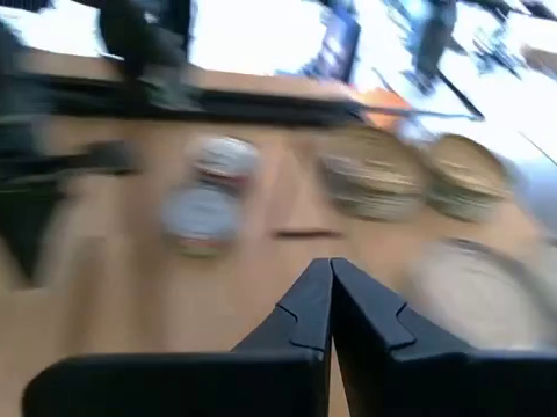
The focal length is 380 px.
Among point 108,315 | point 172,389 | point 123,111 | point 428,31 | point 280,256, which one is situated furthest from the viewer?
point 428,31

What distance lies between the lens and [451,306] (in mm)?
207

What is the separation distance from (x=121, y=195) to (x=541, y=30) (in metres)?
3.704

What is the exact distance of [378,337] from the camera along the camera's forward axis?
6.2 cm

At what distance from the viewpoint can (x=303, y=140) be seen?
60.7 centimetres

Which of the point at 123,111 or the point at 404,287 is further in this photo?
the point at 123,111

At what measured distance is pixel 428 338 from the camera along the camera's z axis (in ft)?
0.198

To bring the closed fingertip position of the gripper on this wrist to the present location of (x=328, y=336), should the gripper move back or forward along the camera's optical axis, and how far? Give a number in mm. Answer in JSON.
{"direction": "back", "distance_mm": 40}

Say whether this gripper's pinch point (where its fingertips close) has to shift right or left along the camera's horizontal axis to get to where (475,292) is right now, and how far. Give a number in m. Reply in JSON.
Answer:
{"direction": "right", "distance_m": 0.101}

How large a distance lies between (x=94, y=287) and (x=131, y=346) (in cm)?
7.2

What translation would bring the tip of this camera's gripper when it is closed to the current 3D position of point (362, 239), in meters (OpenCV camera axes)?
(0.045, 0.004, 0.162)

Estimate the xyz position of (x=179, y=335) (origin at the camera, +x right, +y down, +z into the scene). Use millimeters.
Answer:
(-89, 115, 346)

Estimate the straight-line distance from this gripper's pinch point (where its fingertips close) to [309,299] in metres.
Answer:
0.033

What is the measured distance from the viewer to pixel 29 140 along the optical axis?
28.2cm

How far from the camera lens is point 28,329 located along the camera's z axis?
32.5 centimetres

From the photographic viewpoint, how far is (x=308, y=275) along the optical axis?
92 millimetres

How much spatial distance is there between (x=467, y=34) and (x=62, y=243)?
131.44 inches

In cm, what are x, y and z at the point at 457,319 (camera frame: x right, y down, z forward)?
(9.9, 6.1, 20.0)

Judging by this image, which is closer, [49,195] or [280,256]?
[49,195]

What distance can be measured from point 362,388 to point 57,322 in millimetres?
340

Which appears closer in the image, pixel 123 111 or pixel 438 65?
pixel 123 111

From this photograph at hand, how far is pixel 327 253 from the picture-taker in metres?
0.451

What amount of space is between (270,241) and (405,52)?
276.1cm

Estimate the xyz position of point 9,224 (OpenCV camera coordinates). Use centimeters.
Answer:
(-19.5, 1.1, 28.3)

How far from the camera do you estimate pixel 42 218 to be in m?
0.293

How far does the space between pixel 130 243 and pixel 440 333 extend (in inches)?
15.27

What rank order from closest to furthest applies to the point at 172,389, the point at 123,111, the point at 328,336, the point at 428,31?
1. the point at 172,389
2. the point at 328,336
3. the point at 123,111
4. the point at 428,31
